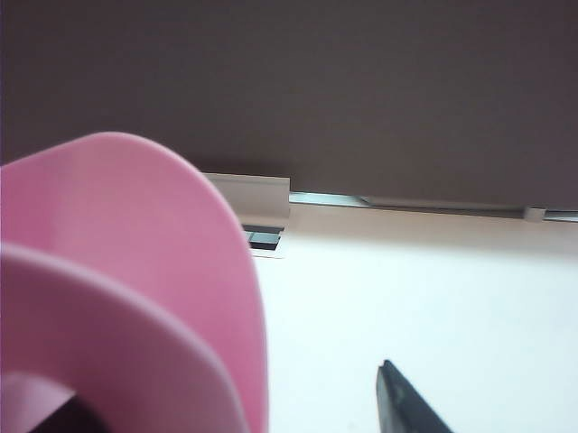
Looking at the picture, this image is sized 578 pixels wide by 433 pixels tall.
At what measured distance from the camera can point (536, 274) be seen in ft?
1.418

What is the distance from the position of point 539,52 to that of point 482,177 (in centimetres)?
15.6

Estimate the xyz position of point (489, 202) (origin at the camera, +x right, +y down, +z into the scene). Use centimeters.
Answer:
(26.0, -1.7, 55.1)

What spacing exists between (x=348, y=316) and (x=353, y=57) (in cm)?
30.0

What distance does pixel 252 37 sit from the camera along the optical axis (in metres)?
0.486

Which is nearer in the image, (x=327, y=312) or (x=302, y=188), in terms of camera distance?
(x=327, y=312)

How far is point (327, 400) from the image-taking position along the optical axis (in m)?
0.284

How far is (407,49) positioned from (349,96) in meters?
0.084

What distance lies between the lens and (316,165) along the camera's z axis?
1.827 ft

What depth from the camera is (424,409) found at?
0.081 metres

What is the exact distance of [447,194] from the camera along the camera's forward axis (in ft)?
1.816

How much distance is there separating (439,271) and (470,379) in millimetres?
150

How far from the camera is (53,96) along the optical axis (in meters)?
0.554

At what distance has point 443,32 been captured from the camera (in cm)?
45.2

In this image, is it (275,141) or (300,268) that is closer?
(300,268)

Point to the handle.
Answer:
(135, 270)

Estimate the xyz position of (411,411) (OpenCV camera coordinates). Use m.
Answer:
(0.023, 0.038, 0.080)

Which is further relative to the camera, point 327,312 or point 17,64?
point 17,64
